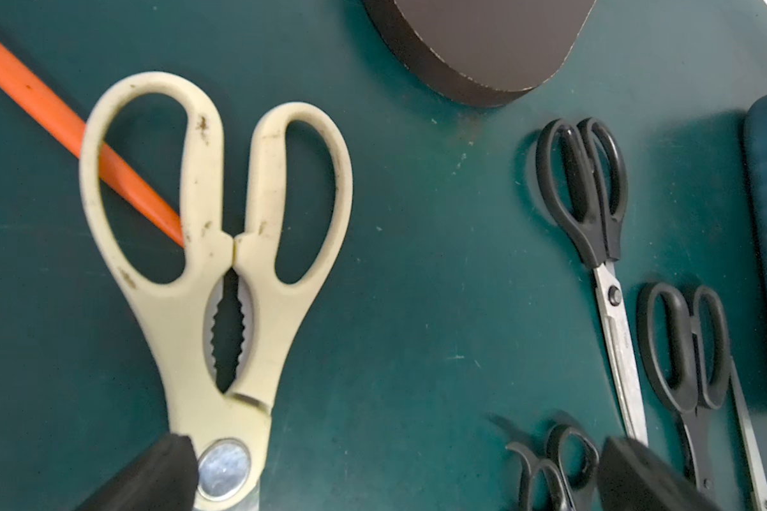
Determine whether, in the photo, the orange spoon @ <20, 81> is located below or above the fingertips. Above
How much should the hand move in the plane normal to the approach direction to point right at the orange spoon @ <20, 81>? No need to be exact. 4 in left; 3 in up
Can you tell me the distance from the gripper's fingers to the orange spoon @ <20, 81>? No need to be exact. 5 in
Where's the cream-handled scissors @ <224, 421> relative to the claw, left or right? Left
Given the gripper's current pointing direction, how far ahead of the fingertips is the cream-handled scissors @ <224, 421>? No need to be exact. 1 in
